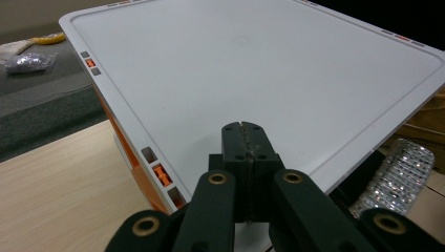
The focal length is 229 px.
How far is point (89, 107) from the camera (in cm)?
125.5
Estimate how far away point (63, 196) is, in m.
0.268
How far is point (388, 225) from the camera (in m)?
0.054
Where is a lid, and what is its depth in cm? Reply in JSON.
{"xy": [263, 74], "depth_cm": 16.0}
